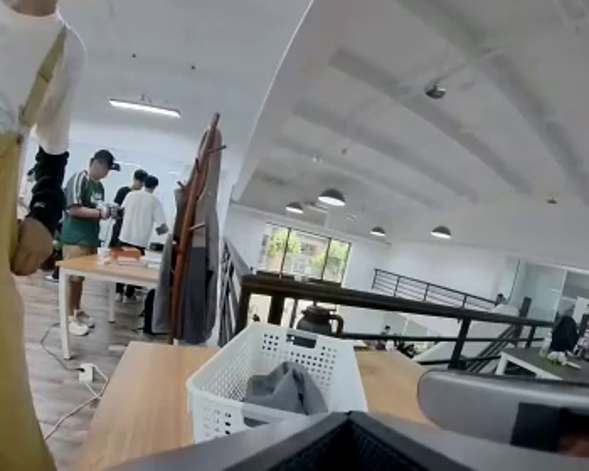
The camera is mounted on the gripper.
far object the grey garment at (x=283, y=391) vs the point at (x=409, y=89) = point at (x=409, y=89)
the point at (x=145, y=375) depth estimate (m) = 0.59
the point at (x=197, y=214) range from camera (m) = 1.23
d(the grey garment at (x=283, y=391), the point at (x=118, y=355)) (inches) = 88
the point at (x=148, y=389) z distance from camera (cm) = 53
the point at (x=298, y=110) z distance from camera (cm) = 442
